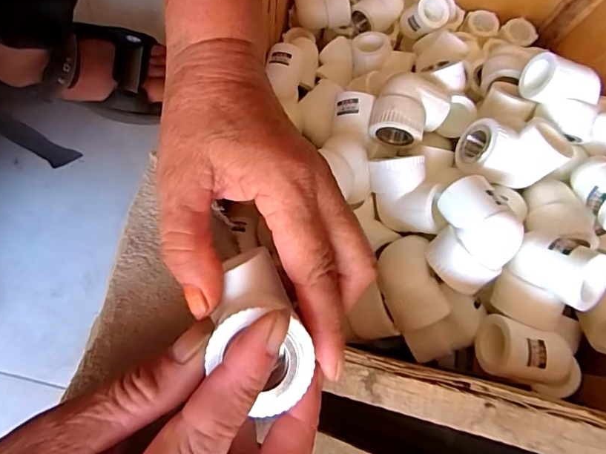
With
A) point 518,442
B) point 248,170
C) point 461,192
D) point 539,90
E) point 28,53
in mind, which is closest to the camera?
point 248,170

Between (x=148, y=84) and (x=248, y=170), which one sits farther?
(x=148, y=84)

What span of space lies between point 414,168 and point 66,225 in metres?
0.37

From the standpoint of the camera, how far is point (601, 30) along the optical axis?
0.44m

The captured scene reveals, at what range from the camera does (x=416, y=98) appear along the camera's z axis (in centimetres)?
34.2

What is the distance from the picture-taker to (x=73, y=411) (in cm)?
17.1

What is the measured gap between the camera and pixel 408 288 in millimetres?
297

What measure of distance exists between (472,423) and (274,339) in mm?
123

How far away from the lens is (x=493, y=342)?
0.31 metres

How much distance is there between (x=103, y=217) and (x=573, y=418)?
0.44 m

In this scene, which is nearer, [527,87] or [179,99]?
[179,99]

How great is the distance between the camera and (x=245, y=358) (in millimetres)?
161

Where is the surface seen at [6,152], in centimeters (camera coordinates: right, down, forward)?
(-33.1, -8.5, 49.1)

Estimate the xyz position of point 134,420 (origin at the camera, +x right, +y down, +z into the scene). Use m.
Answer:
(-0.060, 0.067, 0.172)

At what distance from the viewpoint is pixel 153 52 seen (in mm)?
490

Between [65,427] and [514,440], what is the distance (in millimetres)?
193

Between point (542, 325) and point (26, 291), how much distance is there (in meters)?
0.46

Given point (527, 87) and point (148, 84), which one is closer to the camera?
point (527, 87)

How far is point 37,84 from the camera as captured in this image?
0.43 meters

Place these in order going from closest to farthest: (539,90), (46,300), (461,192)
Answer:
(461,192) → (539,90) → (46,300)

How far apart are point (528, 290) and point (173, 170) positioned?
233 millimetres

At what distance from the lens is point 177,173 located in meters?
0.18

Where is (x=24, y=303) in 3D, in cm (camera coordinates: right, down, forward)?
(-28.5, 7.4, 47.3)
